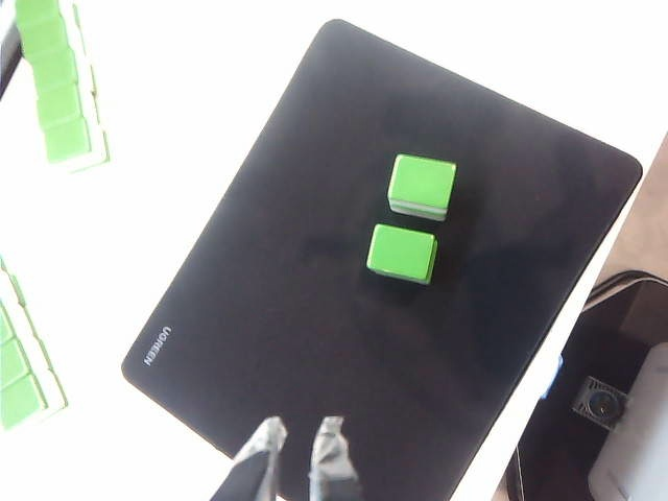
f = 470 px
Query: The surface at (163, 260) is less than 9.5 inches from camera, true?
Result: Nope
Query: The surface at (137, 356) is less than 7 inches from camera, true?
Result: Nope
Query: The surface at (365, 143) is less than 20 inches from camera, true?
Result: Yep
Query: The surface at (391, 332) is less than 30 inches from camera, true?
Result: Yep
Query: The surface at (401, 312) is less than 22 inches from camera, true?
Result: Yep
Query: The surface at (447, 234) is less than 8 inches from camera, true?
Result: Nope
